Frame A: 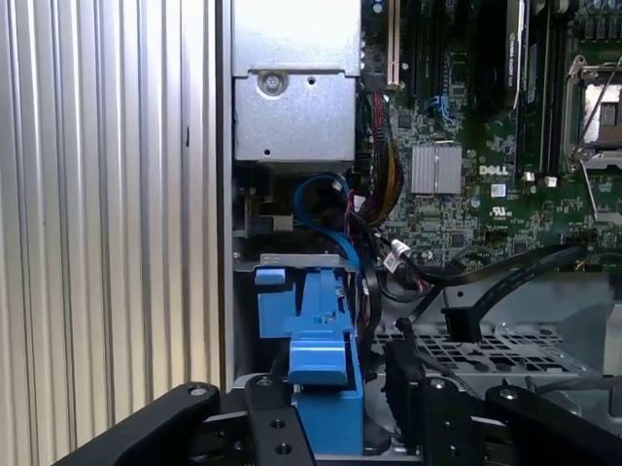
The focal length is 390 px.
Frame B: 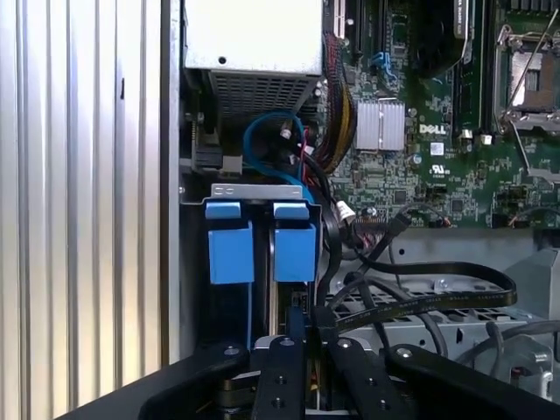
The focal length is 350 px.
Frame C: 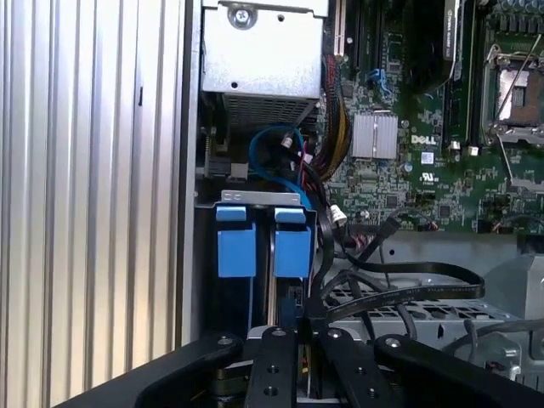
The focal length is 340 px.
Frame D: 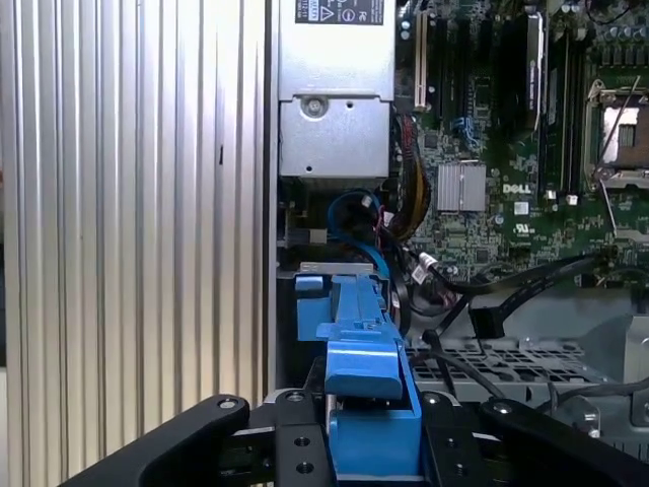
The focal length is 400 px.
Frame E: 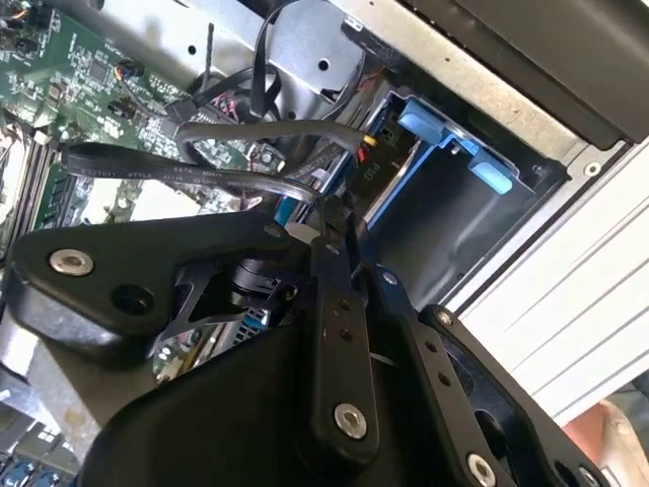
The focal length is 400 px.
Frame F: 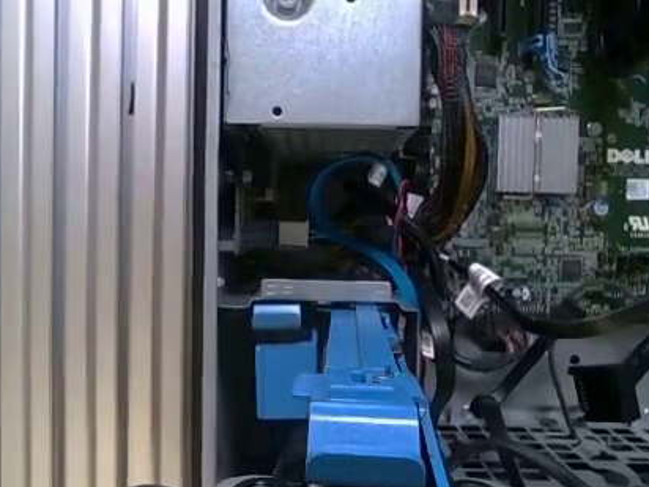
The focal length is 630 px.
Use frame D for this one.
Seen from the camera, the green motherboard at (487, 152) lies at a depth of fifteen inches.
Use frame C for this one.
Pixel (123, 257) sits thirteen inches from the camera.
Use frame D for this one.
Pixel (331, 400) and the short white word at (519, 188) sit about thirteen inches from each other.
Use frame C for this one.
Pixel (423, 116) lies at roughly thirteen inches from the camera.
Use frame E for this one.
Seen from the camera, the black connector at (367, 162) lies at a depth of six inches.
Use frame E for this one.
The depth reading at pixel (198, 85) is eleven inches.
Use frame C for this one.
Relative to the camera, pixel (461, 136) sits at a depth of twelve inches.
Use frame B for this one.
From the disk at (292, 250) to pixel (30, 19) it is twelve inches.
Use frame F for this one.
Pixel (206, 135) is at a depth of eight inches.
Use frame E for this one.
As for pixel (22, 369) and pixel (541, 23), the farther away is pixel (541, 23).
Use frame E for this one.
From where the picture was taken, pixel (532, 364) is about fifteen inches away.
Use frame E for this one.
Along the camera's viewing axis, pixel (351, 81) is eight inches out.
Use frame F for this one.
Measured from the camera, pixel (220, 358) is nine inches away.
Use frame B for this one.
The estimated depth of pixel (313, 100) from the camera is twelve inches.
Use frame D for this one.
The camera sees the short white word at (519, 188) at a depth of fifteen inches.
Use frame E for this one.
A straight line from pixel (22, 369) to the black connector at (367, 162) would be five inches long.
